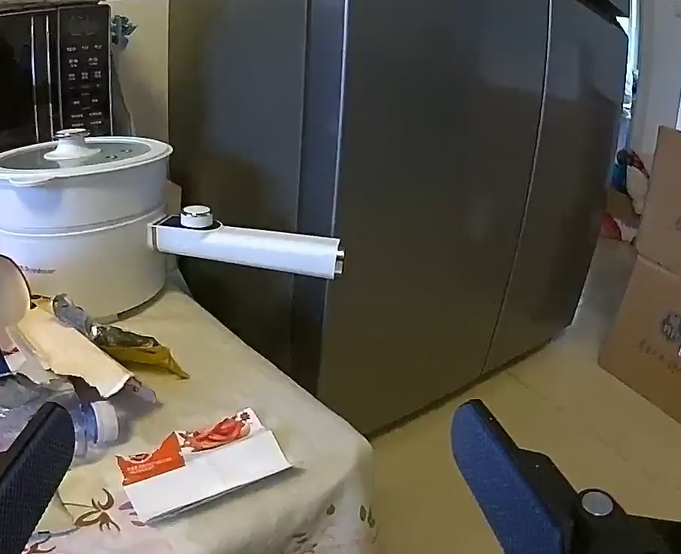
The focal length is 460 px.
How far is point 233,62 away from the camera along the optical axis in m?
0.622

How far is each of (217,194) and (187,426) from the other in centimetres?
49.0

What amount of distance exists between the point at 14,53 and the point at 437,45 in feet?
1.808

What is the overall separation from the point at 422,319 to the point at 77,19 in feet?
2.168

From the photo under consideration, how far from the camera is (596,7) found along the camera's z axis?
2.339 feet

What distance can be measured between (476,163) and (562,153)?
28.3 centimetres

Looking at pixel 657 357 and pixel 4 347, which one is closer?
pixel 4 347

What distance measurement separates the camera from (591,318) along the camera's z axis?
126.7cm

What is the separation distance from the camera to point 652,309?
0.899 m

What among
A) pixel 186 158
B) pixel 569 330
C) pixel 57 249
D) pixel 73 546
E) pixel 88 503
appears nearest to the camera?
pixel 73 546

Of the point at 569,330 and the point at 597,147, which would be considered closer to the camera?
the point at 597,147

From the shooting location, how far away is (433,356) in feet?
2.444

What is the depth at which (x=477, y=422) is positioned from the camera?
9.7 cm

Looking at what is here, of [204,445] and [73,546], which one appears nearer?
[73,546]

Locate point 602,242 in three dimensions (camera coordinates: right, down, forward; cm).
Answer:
(125.2, -16.0, 195.0)

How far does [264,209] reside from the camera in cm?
62.6

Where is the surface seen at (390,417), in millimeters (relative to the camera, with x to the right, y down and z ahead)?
(88, 233, 750)

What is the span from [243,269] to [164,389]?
34.2 cm

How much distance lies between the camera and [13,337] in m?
0.315

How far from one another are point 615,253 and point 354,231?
1808 mm

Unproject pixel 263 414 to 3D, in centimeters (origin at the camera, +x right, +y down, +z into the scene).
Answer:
(-6.3, 11.6, 37.4)

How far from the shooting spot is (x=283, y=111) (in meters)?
0.540

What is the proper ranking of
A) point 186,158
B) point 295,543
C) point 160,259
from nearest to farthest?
1. point 295,543
2. point 160,259
3. point 186,158
